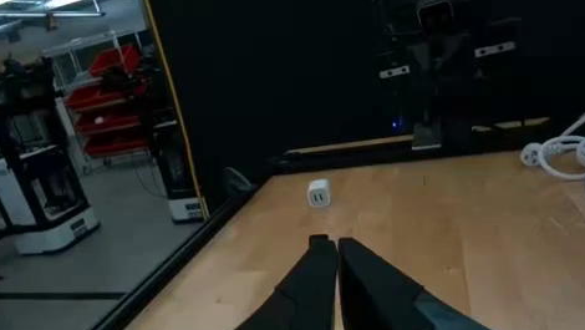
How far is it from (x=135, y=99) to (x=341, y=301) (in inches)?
111.95

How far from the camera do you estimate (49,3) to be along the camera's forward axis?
4580 mm

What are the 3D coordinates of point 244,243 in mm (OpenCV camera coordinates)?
(-66, 109, 555)

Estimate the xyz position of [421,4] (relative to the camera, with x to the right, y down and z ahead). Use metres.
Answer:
(0.177, -0.221, 0.562)

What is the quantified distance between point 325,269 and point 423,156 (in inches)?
26.85

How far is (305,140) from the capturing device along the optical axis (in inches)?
54.58

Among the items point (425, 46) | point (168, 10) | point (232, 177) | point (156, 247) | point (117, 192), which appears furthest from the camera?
point (117, 192)

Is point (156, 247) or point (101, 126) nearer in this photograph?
point (156, 247)

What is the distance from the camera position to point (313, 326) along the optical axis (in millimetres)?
59

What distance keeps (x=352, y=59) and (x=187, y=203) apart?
1.991m

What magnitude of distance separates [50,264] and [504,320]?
10.057 ft

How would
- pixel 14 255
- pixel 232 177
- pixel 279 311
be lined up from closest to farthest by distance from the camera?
1. pixel 279 311
2. pixel 232 177
3. pixel 14 255

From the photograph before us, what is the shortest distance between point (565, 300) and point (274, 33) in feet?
3.848

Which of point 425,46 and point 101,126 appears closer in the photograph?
point 425,46

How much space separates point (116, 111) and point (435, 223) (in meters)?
4.168

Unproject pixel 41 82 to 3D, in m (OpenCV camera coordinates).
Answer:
(-1.732, -0.566, 2.804)

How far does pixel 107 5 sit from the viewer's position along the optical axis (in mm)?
4580

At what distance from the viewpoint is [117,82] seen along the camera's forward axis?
2.675 meters

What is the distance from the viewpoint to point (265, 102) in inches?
55.40

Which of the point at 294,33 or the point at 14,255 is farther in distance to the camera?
the point at 14,255

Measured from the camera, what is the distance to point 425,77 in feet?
1.886

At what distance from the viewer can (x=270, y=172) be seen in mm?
813

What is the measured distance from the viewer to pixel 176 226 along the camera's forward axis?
9.550ft
